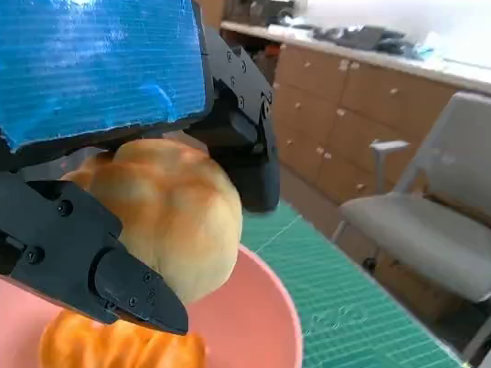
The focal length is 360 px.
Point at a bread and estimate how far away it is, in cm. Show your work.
Pixel: (88, 359)
Endpoints: (38, 353), (204, 353)
Apparent span = 204 - 38 = 166 px
Actual span ≈ 10.2 cm
Depth = focal length × actual span / apparent span = 360 × 10.2 / 166 = 22.1 cm
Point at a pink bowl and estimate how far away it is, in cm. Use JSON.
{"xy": [248, 325], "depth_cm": 24.7}
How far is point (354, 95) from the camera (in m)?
1.94
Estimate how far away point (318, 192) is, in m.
2.23
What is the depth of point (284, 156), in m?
2.51
